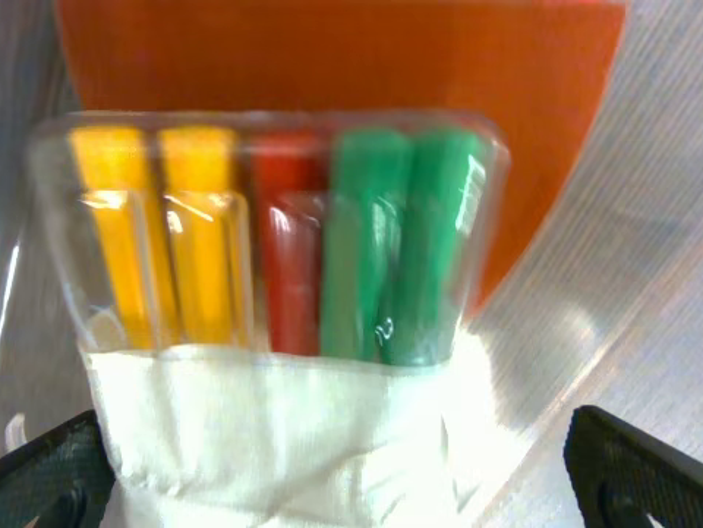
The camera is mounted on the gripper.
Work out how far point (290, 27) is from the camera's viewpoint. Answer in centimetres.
9.7 cm
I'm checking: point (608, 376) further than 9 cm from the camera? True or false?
true
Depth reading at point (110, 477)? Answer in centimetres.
9.2 cm
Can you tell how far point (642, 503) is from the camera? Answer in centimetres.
7.4 cm
